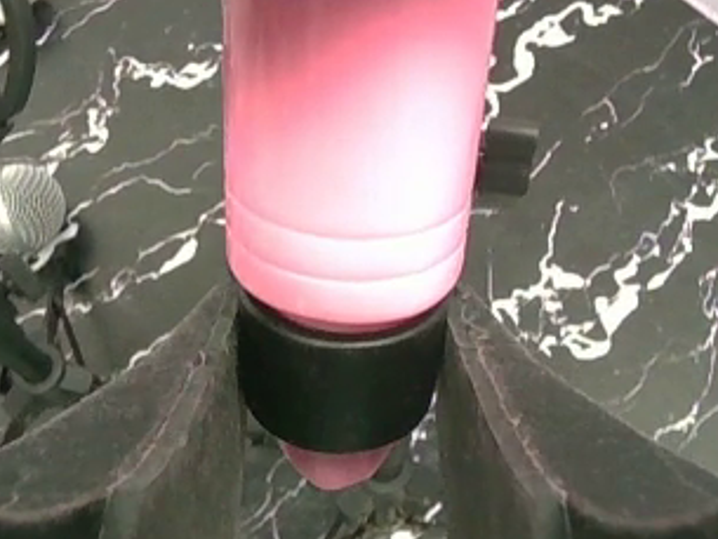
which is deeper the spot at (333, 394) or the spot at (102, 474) The spot at (333, 394)
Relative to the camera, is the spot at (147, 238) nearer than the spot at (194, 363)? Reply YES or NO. NO
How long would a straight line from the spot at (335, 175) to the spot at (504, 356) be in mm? 30 millimeters
